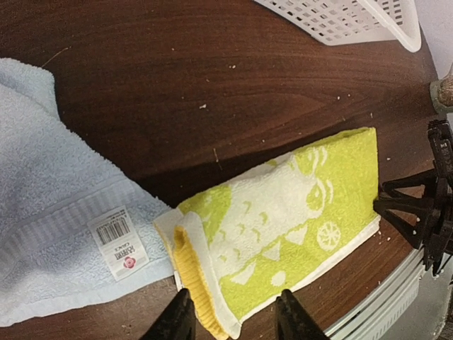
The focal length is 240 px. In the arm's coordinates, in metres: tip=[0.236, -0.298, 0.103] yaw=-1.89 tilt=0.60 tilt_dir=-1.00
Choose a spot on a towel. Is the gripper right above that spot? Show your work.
Towel: at (262, 234)
Spot straight below the gripper: (197, 260)
Offset right in the image ≈ 0.056 m
Offset up in the image ≈ 0.011 m
Image right, in the arm's axes = (cos(yaw), sin(yaw)) = (cos(-1.89), sin(-1.89)) = (-0.314, -0.949)
Image up, in the arm's axes = (-sin(yaw), cos(yaw)) = (0.949, -0.314)
Move = offset right · image right + offset up · image up = 0.056 · (-0.314, -0.949) + 0.011 · (0.949, -0.314) = (-0.007, -0.057) m
New position = tip + move = (0.236, -0.298) + (-0.007, -0.057) = (0.229, -0.355) m
Distance to move = √((-0.007)² + (-0.057)²) = 0.057 m
Lined up (within 0.02 m)? 0.057 ≥ 0.02, so no
